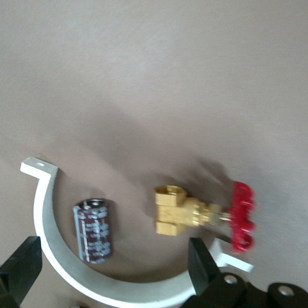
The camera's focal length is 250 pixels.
The true width of the electrolytic capacitor near (92, 230) is 2.8 cm.
The maximum extent of the electrolytic capacitor near (92, 230) is roughly 5.2 cm.
